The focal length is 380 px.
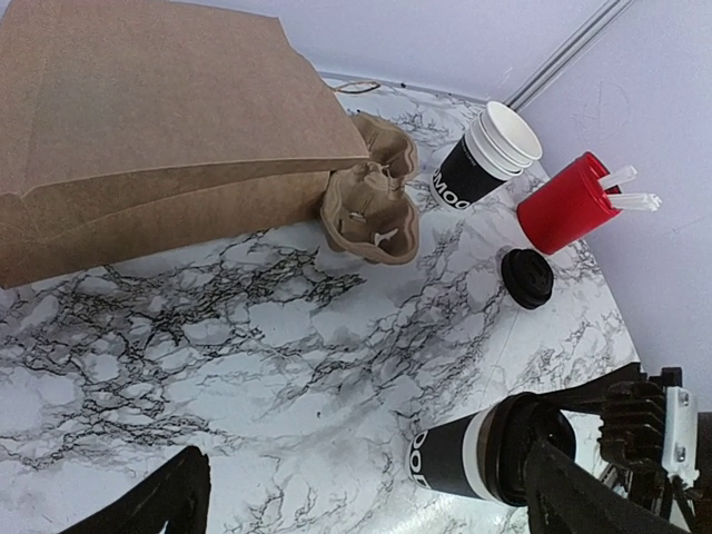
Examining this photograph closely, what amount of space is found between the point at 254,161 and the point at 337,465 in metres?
0.246

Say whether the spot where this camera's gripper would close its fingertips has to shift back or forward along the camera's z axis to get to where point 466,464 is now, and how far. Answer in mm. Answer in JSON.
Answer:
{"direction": "forward", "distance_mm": 136}

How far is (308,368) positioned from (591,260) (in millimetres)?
623

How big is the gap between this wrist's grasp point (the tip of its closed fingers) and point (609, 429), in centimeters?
10.6

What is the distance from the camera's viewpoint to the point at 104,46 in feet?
0.713

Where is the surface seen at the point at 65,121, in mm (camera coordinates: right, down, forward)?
(-193, -99, 177)

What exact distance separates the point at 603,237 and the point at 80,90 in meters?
0.891

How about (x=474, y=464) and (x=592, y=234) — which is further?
(x=592, y=234)

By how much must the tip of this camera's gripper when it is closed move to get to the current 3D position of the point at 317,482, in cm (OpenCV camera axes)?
(-3.8, 11.6, 18.1)

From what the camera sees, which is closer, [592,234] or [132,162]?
[132,162]

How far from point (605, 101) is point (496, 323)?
0.589 m

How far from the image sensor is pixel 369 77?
1.902 ft

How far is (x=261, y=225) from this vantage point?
343 millimetres

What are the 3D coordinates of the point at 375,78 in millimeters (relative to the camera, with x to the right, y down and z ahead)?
(22, -334, 583)

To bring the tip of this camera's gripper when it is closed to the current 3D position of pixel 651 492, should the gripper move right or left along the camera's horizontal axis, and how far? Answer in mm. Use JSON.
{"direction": "right", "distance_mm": 157}

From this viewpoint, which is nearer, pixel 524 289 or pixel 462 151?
pixel 462 151

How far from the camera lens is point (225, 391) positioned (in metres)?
0.274

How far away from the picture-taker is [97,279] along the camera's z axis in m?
0.257

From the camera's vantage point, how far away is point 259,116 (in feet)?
0.834

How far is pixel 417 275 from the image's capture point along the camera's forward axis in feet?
1.376

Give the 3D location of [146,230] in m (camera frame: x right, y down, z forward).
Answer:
(-0.172, -0.035, 0.264)

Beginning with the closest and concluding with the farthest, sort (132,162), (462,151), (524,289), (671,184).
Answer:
(132,162) < (462,151) < (524,289) < (671,184)

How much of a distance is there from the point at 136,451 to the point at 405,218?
331 mm

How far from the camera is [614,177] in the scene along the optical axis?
423 mm

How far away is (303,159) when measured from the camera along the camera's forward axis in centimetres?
25.8

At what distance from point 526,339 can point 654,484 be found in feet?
1.074

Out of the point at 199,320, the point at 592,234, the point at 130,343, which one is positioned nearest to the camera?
the point at 130,343
